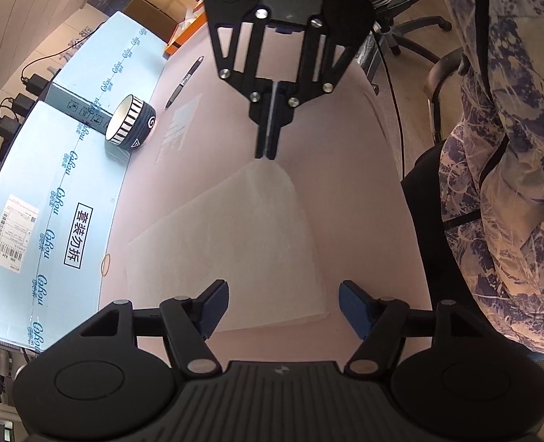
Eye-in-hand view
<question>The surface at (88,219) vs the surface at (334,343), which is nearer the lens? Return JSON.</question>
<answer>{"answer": "surface at (334,343)"}</answer>
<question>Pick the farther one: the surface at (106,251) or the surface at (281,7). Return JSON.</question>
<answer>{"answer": "surface at (106,251)"}</answer>
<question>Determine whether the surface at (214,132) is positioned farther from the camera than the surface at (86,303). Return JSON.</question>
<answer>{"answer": false}</answer>
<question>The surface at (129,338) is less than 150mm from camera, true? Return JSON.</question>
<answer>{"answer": true}</answer>
